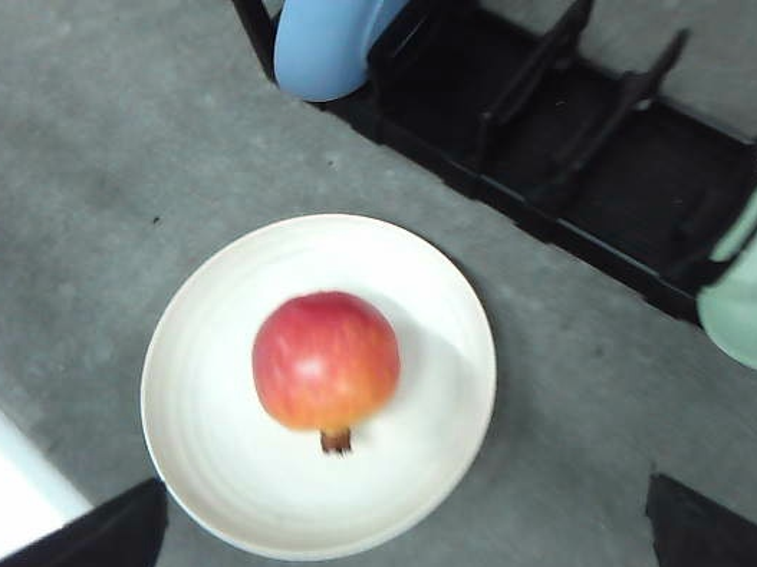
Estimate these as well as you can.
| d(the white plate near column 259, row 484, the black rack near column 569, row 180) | 24.2 cm |
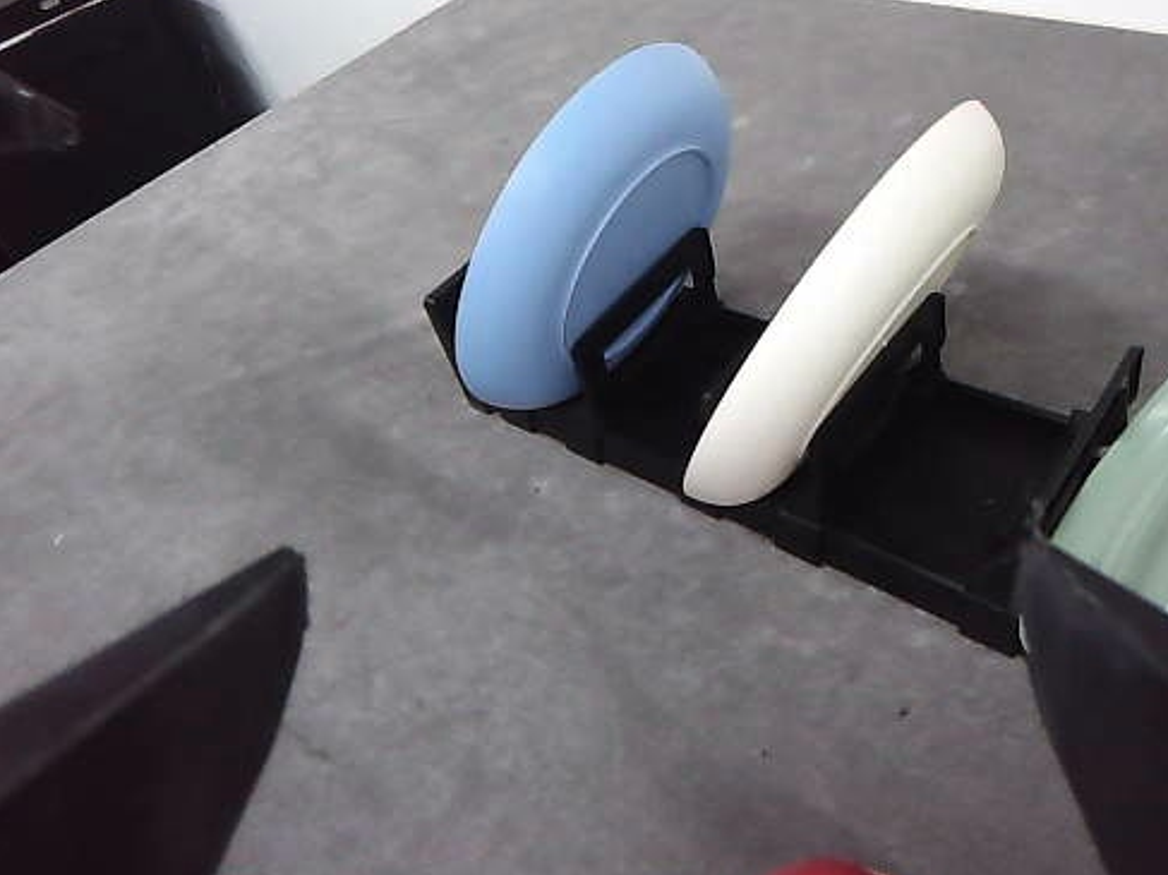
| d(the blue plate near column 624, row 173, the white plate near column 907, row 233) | 15.2 cm |
